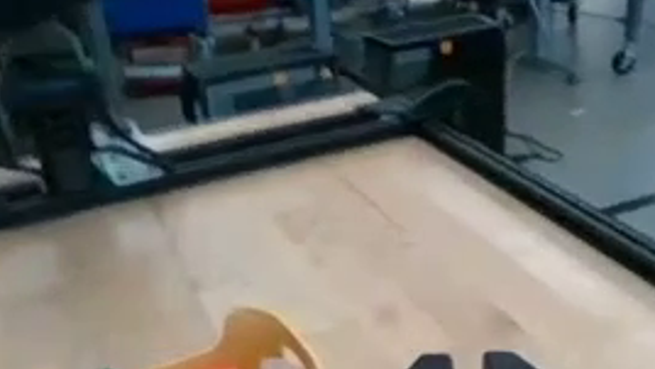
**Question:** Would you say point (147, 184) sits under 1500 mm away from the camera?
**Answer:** Yes

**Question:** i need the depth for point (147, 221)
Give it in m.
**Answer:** 0.752 m

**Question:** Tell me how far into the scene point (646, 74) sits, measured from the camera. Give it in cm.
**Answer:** 381.1 cm

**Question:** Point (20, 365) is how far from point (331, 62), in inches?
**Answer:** 85.5 in

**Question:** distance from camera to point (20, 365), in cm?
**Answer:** 55.1 cm

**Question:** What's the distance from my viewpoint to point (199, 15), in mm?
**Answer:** 3581 mm

